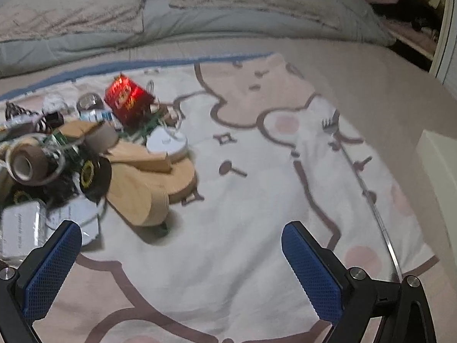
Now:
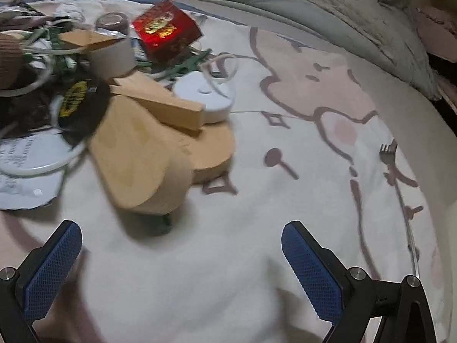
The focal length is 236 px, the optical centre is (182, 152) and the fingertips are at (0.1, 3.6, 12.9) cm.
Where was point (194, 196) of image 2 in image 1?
[177, 208]
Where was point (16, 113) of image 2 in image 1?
[49, 192]
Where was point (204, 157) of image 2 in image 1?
[175, 184]
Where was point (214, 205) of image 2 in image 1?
[191, 210]
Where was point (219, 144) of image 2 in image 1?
[184, 174]
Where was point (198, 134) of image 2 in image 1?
[170, 170]
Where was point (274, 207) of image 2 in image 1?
[231, 200]
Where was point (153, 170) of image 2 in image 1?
[145, 203]
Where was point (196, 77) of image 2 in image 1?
[159, 132]
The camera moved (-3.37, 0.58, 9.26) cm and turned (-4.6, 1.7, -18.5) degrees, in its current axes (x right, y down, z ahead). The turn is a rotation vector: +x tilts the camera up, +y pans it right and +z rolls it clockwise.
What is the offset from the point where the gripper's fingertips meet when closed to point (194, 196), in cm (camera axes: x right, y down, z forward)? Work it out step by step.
In image 1: (177, 208)
Lens distortion: small
With the camera's turn undone = (177, 208) rotated by (4.6, -1.7, 18.5) degrees = (156, 183)
Shift in x = 156 − 194 = -38 px
Pixels from centre = 156 − 182 = -26 px
Depth = (focal length × move right − pixels from centre × move ahead) / shift = (236 × (-3.37) − (-26) × 9.26) / (-38) = (-795.32 − (-240.76)) / (-38) = -554.56 / (-38) = 14.6 cm
Right of the camera = (x − centre x) × depth / focal length = (194 − 182) × 14.6 / 236 = 0.7 cm
Down from the camera = (y − centre y) × depth / focal length = (196 − 152) × 14.6 / 236 = 2.7 cm
Offset = (right, down, depth) − fingertips = (0.7, 2.7, 14.6) − (0.1, 3.6, 12.9) = (0.6, -0.9, 1.7) cm
Between the fingers? no
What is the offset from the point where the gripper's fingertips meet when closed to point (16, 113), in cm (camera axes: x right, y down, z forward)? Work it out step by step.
In image 1: (49, 192)
Lens distortion: too large to triangulate
Estimated depth ≈ 14.3 cm
Right of the camera ≈ -12.5 cm
Down from the camera ≈ -2.9 cm
Offset = (right, down, depth) − fingertips = (-12.5, -2.9, 14.3) − (0.1, 3.6, 12.9) = (-12.6, -6.5, 1.4) cm
Between the fingers? no
